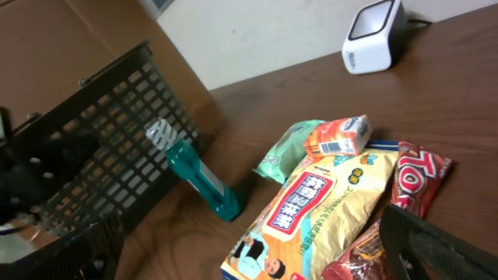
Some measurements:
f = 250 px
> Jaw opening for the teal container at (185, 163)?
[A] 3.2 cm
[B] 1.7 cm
A
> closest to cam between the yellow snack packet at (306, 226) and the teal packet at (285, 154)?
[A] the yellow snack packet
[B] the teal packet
A
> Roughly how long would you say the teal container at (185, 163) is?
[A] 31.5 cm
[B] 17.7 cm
B
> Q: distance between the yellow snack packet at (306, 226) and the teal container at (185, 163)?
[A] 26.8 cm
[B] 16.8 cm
B
